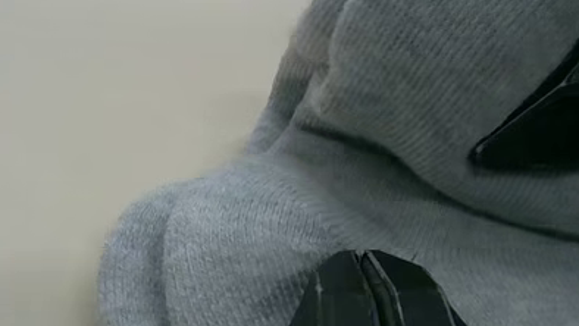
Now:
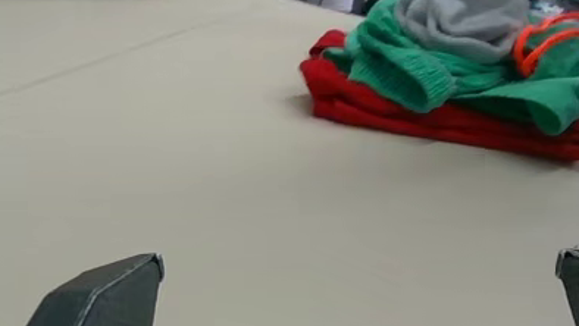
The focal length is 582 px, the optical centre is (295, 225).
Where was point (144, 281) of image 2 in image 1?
on the gripper
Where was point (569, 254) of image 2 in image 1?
on the gripper
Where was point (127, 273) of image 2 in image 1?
on the gripper
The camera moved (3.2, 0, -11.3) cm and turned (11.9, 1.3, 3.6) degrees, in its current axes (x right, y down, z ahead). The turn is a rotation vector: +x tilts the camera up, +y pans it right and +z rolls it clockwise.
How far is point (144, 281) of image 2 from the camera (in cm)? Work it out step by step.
Match in image 1: it moves with the camera, so can't triangulate
Estimated depth ≈ 9.3 cm
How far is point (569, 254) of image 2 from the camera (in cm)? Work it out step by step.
Match in image 1: it moves with the camera, so can't triangulate
Estimated depth ≈ 9.9 cm
